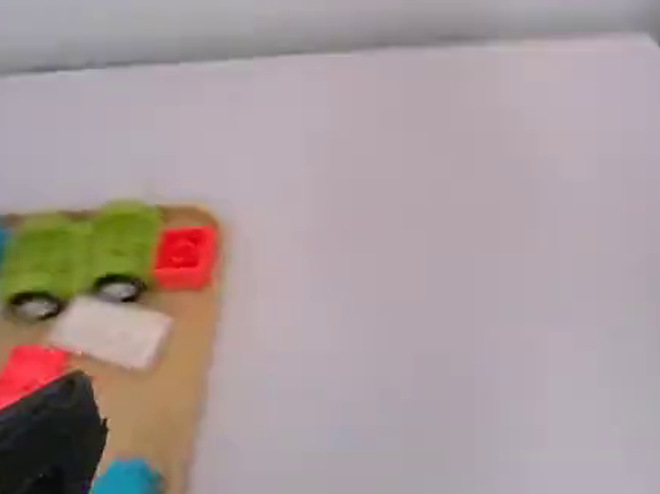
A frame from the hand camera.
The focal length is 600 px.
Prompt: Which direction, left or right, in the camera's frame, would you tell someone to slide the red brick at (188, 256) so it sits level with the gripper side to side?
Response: right

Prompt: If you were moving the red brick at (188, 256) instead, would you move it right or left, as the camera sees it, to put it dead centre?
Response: right

